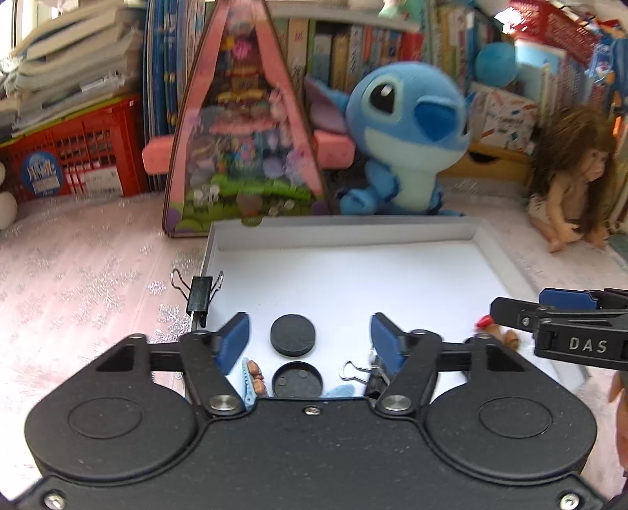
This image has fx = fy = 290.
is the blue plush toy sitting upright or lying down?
it's sitting upright.
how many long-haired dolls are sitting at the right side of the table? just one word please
one
Roughly how much farther back than the binder clip near (200, 292) is the point at (397, 261)? Use centimeters. Just the number.
9.2
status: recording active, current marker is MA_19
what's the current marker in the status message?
the current marker is MA_19.
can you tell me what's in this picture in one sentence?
a black gripper with blue-padded fingers is over a shallow white tray holding a few small items, with a blue plush toy, a doll, books and a red basket behind it.
